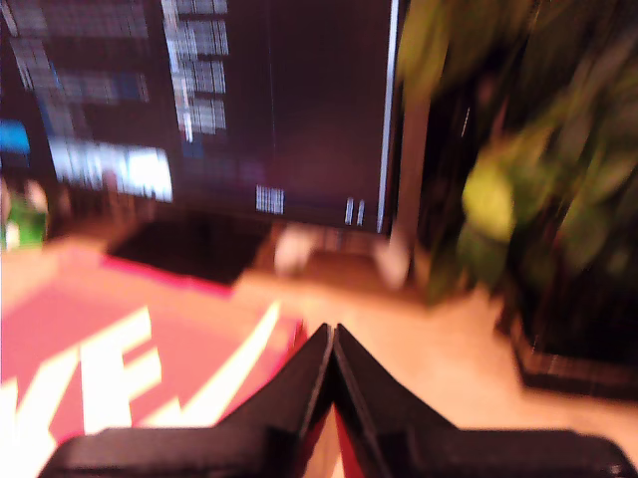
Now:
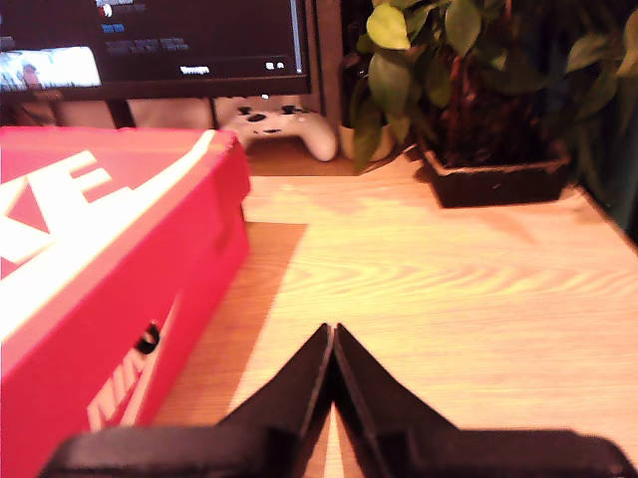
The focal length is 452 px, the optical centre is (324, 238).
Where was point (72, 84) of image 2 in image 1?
[144, 194]
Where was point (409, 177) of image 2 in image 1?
[487, 335]
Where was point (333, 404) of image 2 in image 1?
on the gripper
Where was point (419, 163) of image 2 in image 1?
[499, 312]
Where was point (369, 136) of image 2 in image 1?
[447, 281]
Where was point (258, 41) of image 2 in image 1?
[341, 189]
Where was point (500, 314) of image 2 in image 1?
out of view
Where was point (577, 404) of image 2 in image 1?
out of view
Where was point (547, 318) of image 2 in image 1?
out of view
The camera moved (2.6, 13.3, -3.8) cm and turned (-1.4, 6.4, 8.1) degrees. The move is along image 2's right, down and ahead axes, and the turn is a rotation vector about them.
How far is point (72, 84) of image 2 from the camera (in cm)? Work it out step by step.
Same point in image 1: (144, 194)
Lens distortion: small
Without the rotation = (144, 194) rotated by (1.4, -6.4, -8.1) degrees = (77, 211)
Shift in y = 211 - 84 = 127 px
Pixels from centre = 211 - 238 = -27 px
Depth = (focal length * move down - pixels from centre * move ahead) / shift = (452 * 13.3 - (-27) * (-3.8)) / 127 = (6011.6 - 102.6) / 127 = 5909 / 127 = 46.5 cm
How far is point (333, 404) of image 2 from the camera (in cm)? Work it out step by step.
Same point in image 1: it moves with the camera, so can't triangulate
Depth by eye ≈ 11.9 cm
